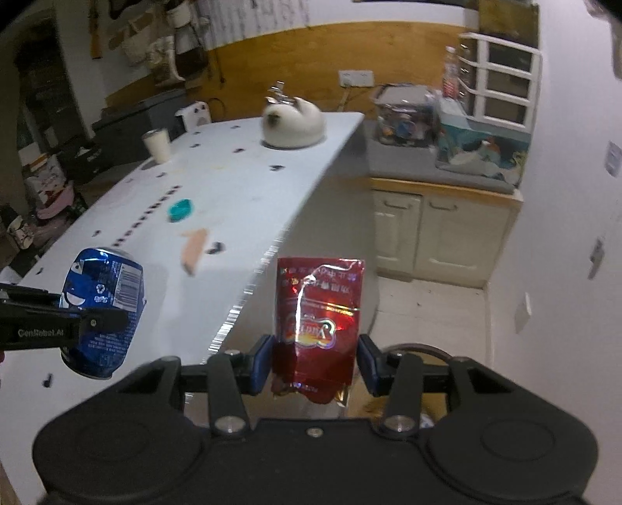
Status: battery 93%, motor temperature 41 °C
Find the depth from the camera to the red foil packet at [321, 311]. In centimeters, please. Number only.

13.3

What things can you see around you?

I can see a shiny packet held in a gripper, a can in another gripper, a long white table with small items on it, a rounded white object, a paper cup, cabinets and a set of drawers.

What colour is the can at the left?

Blue.

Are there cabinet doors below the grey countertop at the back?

Yes, there are.

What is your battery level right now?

It's 93%.

